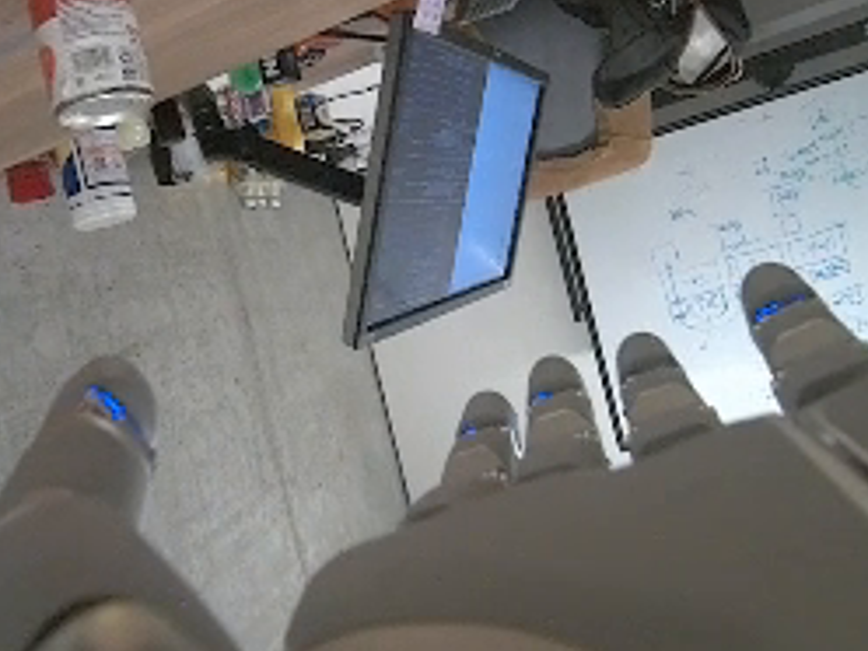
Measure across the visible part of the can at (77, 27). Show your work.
Real size ≈ 6.0 cm
Edge pixels: (38, 38), (133, 14)
Size in pixels = √((133 − 38)² + (38 − 14)²) = 98 px
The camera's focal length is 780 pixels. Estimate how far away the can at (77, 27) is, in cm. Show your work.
Depth = focal length × real size ÷ size in pixels = 780 × 6.0 ÷ 98 = 47.8 cm
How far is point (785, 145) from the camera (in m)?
2.021
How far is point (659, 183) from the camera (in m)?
2.139
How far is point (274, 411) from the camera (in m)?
2.085
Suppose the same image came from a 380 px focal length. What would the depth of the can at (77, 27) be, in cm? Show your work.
Depth = focal length × real size ÷ size in pixels = 380 × 6.0 ÷ 98 = 23.3 cm
